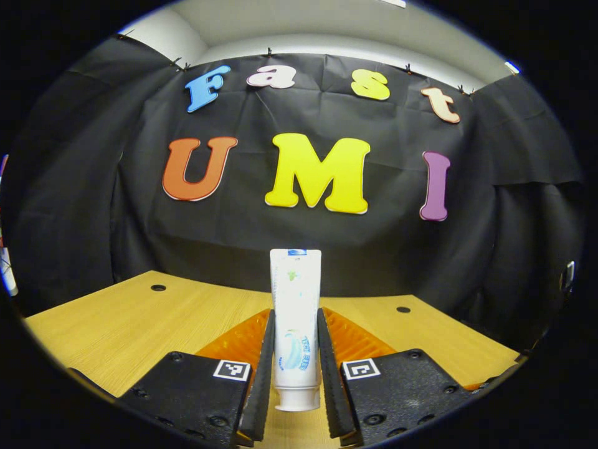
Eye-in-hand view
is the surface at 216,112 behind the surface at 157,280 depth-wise Yep.
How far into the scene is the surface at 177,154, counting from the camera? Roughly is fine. About 60 cm.
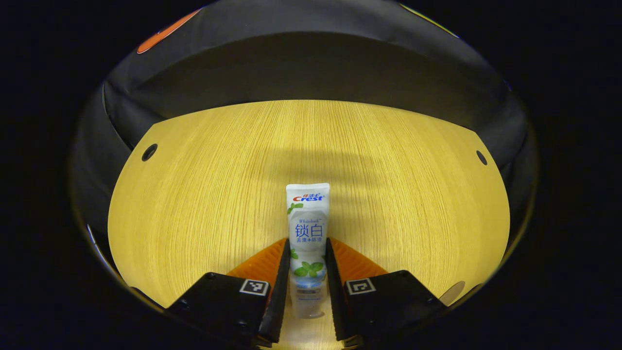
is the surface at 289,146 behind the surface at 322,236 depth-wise Yep.
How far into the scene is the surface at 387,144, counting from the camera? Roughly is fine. About 27 cm.
